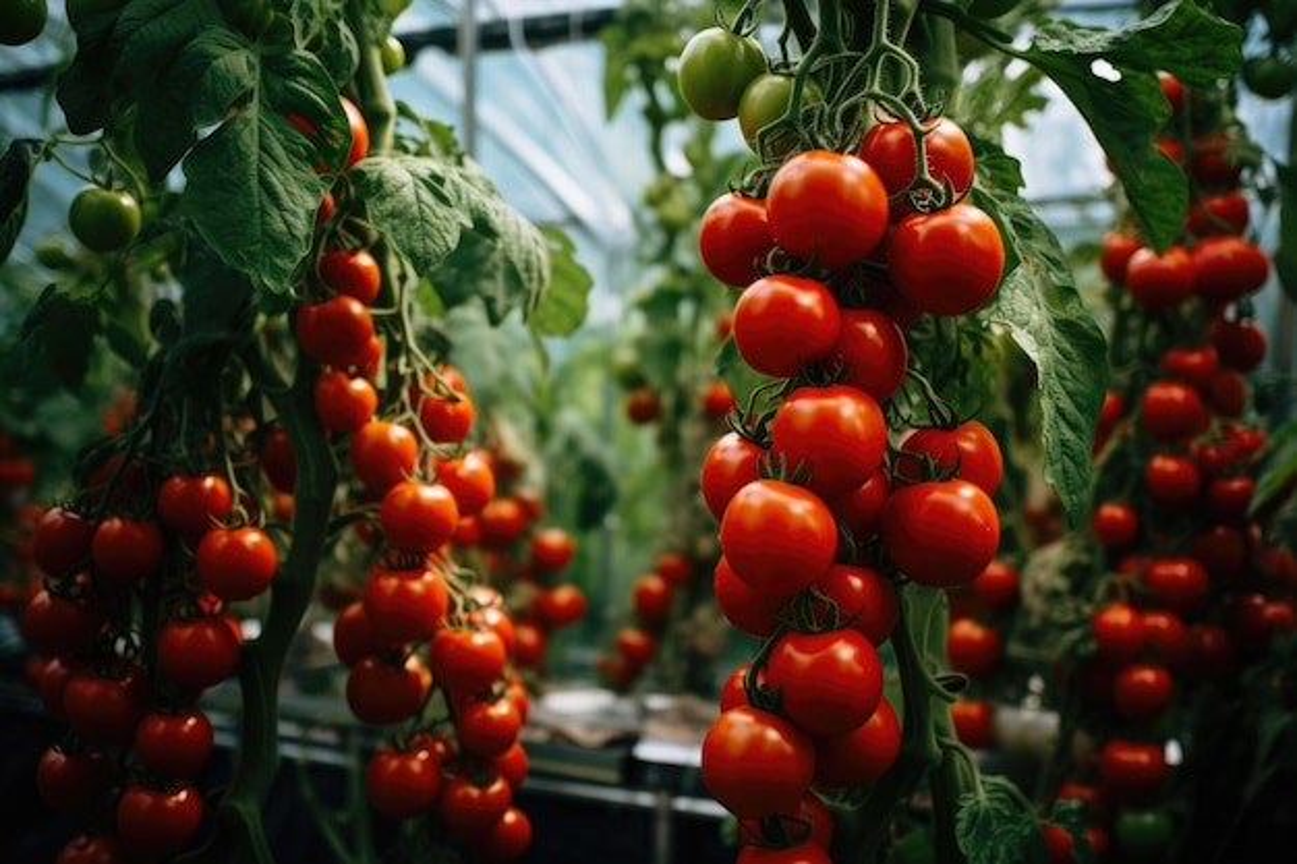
Distance, the serrated leaf at (1053, 344) to the green tomato at (717, 71)? Answer: Roughly 18.1 centimeters
How far should the jaws open to grab the red tomato at (777, 537)? Answer: Roughly 4.2 centimeters
Would a 8 centimeters slot accommodate the green tomato at (717, 71) widthwise? Reply YES or NO. Answer: YES
How long is the ripe tomato cluster at (836, 461) in reality? Answer: Roughly 27.7 centimeters
Before I do anything, I need to know how wide the ripe tomato cluster at (836, 461) is. Answer: Roughly 10.7 centimeters
Roughly how far is the red tomato at (777, 537) from the ripe tomato cluster at (836, 461) in the actual scene? Answer: Roughly 3.5 centimeters
what depth is the ripe tomato cluster at (836, 461) at Answer: Roughly 47.4 centimeters
How far back from the lens is the red tomato at (777, 537)? Answer: Roughly 46.7 centimeters
